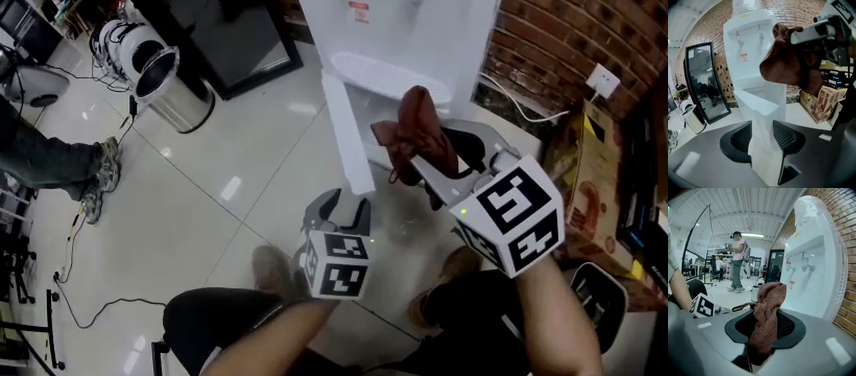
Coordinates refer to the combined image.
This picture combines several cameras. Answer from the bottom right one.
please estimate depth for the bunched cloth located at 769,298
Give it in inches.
3.7
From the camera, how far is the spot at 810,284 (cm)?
15.7
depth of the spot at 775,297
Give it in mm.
93
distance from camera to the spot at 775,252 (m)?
0.878
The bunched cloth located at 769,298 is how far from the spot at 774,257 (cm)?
94.4
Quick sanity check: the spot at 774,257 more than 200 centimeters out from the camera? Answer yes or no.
no
